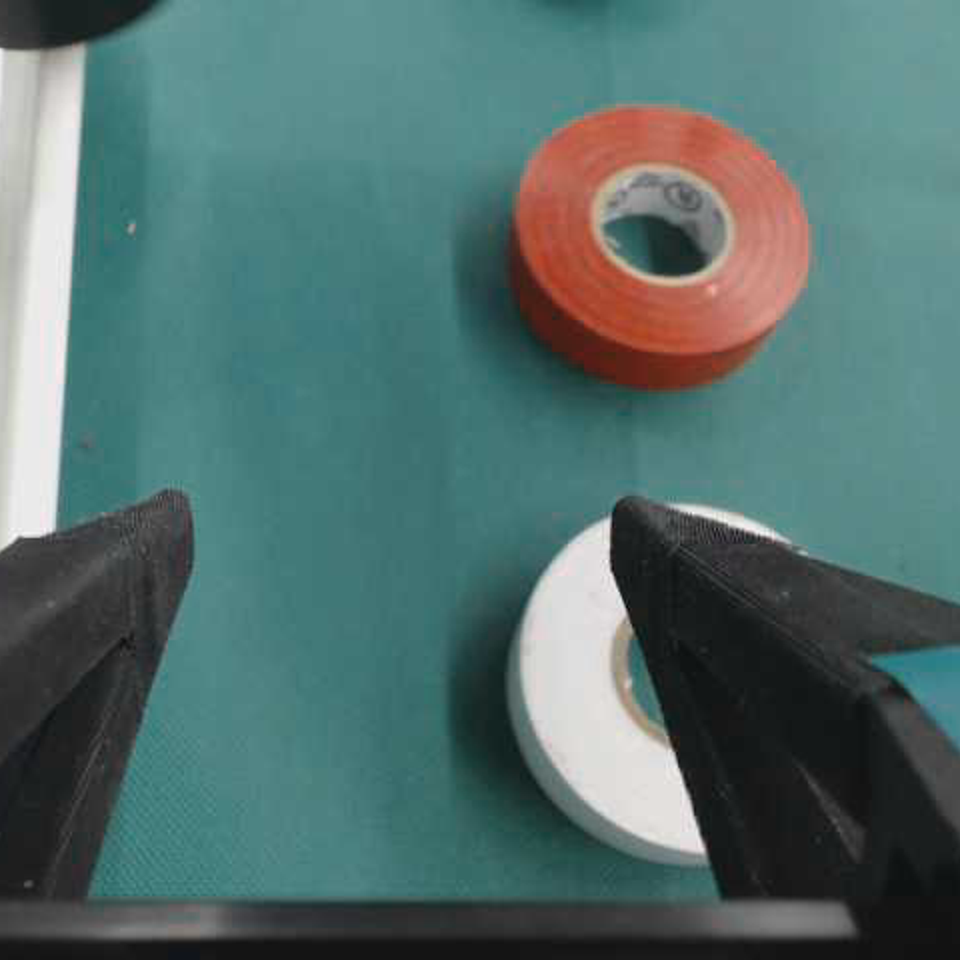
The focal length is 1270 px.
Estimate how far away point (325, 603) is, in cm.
29.0
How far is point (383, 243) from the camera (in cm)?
33.4
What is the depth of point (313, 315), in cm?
32.2
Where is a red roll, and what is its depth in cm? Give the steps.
Position in the image: (553, 259)
Opposite edges: (509, 248), (809, 248)
Size in pixels = 809 - 509 = 300 px
Real size: about 7.4 cm
Depth = focal length * real size / size in pixels = 1270 * 7.4 / 300 = 31.3 cm
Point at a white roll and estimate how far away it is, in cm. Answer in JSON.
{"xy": [561, 701], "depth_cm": 26.4}
